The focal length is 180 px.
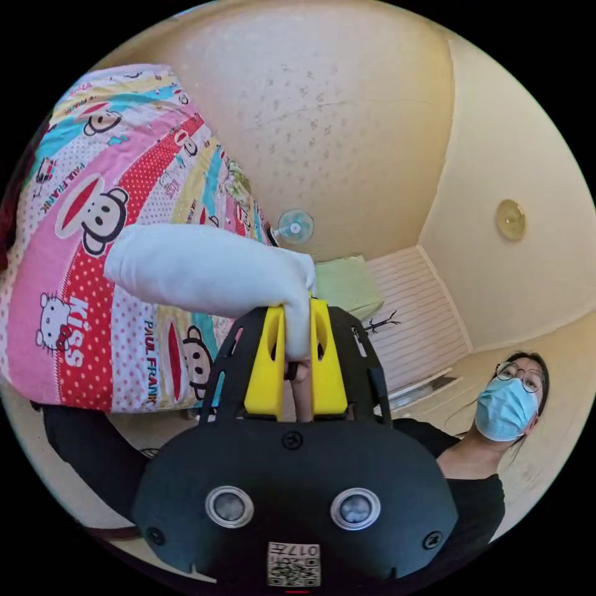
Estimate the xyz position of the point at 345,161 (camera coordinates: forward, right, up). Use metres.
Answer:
(1.327, 0.436, 1.366)

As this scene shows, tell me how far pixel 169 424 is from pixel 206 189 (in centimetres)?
121.5

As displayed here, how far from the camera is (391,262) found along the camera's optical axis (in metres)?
2.94

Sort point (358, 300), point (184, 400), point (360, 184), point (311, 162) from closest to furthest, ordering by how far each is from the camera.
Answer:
point (184, 400)
point (311, 162)
point (360, 184)
point (358, 300)

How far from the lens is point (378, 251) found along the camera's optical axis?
2.80m

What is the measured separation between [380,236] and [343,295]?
1.13m

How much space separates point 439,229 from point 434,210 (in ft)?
1.05

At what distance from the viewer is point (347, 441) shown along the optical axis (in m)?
0.05

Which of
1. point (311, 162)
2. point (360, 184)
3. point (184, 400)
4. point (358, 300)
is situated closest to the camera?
point (184, 400)

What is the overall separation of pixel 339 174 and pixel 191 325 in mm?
1833

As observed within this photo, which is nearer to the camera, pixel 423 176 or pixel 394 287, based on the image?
pixel 423 176

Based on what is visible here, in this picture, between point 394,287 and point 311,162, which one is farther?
point 394,287

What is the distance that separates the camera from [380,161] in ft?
4.39

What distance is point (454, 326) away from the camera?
241.5cm

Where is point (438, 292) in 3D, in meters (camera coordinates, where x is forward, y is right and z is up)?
(2.634, 2.551, 0.218)

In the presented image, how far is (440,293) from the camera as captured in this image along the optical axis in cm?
261.9

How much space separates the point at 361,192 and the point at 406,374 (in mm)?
2710

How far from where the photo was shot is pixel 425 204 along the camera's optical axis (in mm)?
1943

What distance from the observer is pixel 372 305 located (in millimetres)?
2437

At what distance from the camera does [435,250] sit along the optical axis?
8.098 ft

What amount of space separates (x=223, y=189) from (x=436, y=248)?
3229mm

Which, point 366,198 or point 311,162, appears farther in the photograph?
point 366,198

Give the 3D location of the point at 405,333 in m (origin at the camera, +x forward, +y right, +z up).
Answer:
(2.591, 1.744, -0.483)
